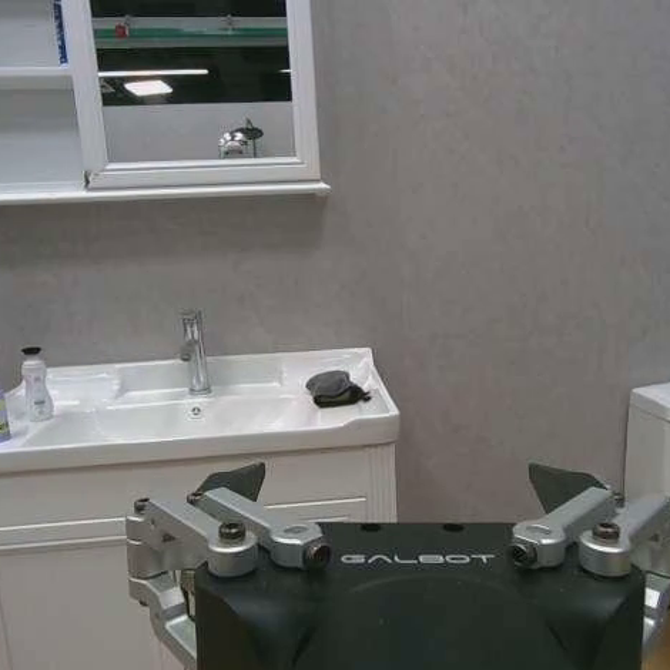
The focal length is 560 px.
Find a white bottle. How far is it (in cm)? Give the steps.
Location: (40, 406)
Endpoints: (32, 346), (41, 420)
Apparent size = √((41 - 32)² + (420 - 346)²) = 75 px
Physical size ≈ 14.8 cm
Depth = focal length × physical size / apparent size = 560 × 14.8 / 75 = 110.5 cm
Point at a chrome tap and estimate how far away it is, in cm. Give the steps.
Location: (193, 355)
Endpoints: (187, 310), (198, 393)
Apparent size = √((198 - 187)² + (393 - 310)²) = 84 px
Physical size ≈ 19.4 cm
Depth = focal length × physical size / apparent size = 560 × 19.4 / 84 = 129.3 cm
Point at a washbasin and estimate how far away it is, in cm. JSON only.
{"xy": [119, 412], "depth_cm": 121.2}
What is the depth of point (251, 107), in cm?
117.6
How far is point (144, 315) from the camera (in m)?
1.305
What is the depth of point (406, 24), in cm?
125.4
